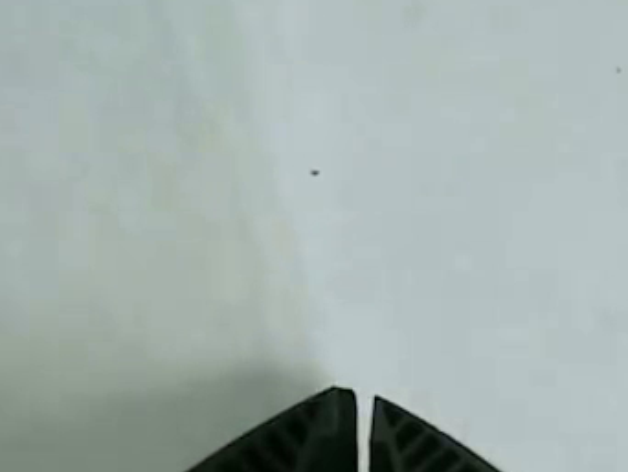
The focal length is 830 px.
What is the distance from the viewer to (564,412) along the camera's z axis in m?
0.136

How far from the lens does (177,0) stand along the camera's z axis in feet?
0.440

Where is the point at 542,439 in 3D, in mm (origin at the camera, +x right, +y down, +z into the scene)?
(38, 34, 135)

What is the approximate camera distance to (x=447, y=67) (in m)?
0.138

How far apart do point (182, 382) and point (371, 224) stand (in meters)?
0.039

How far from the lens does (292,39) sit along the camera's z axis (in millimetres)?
136

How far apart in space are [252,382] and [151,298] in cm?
2.0

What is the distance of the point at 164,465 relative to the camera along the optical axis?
5.07 inches

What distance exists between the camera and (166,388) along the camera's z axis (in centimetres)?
13.0

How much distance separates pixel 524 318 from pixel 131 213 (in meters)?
0.066

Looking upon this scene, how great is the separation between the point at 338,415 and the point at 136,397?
0.033 metres

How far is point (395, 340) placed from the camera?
134mm

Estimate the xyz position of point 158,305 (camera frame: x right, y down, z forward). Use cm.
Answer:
(-2.4, 1.1, 13.1)

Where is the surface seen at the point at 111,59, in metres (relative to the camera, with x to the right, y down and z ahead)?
(-0.030, -0.027, 0.133)

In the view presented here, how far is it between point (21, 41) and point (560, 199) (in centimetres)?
8.8

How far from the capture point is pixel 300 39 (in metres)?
0.136

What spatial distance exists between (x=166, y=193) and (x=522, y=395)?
0.067 m

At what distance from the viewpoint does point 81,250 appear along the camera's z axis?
13.0cm
